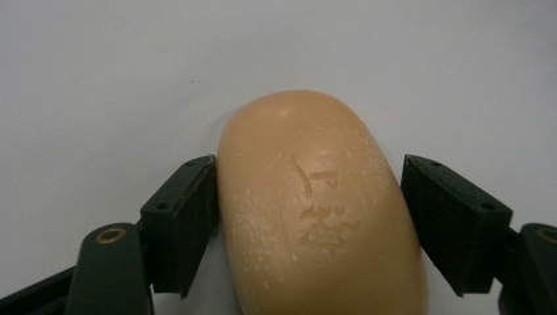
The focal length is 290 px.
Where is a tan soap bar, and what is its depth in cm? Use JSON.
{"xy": [323, 251], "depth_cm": 6.7}
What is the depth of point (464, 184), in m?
0.074
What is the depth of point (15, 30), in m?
0.136
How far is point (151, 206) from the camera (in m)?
0.064
